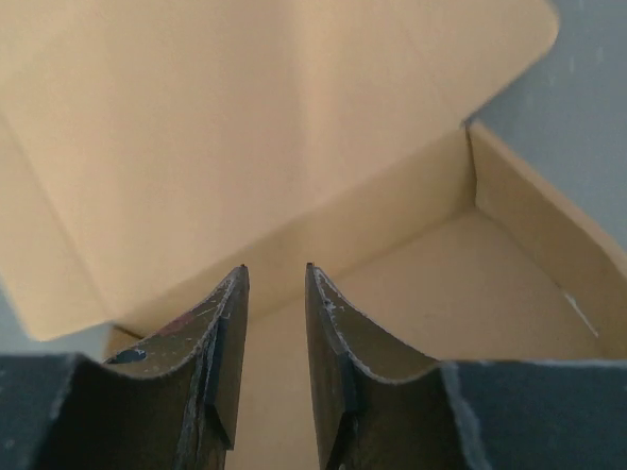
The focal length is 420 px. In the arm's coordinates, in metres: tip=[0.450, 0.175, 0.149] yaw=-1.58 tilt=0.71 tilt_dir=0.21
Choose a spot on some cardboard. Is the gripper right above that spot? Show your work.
Cardboard: at (182, 121)
Where the gripper would land: (314, 214)
Error right in the picture ~ -0.088 m
Error up in the picture ~ 0.058 m
Picture right, in the arm's axes = (cos(yaw), sin(yaw)) = (cos(-1.58), sin(-1.58)) = (-0.009, -1.000)
Picture up, in the arm's axes = (-sin(yaw), cos(yaw)) = (1.000, -0.009)
Move = error right * picture right + error up * picture up = -0.088 * (-0.009, -1.000) + 0.058 * (1.000, -0.009) = (0.059, 0.087) m
New position = tip + move = (0.450, 0.175) + (0.059, 0.087) = (0.509, 0.262) m
Distance to move = sqrt(0.059**2 + 0.087**2) = 0.105 m
Lined up (within 0.02 m)? 0.105 >= 0.02, so no
